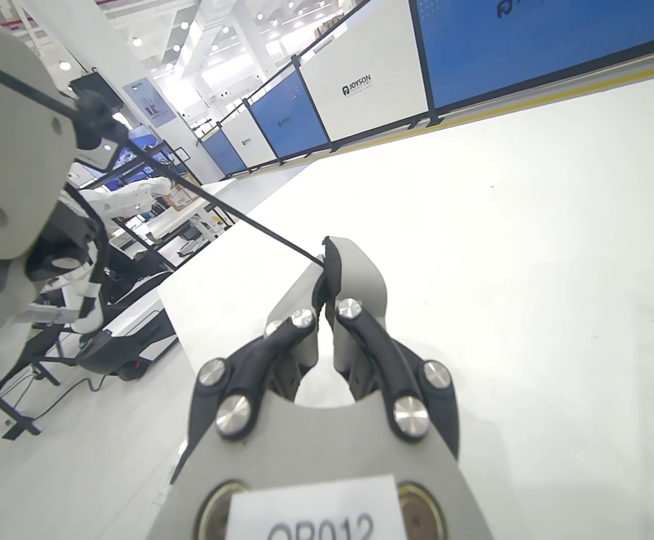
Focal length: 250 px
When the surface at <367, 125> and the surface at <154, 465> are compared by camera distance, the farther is the surface at <367, 125>.
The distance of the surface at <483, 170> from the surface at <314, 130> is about 3.13 metres.
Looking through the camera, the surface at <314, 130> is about 2.99 metres away.
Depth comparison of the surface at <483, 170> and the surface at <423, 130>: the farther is the surface at <423, 130>.
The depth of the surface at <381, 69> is 2.13 metres.
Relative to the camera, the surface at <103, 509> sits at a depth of 0.94 metres.
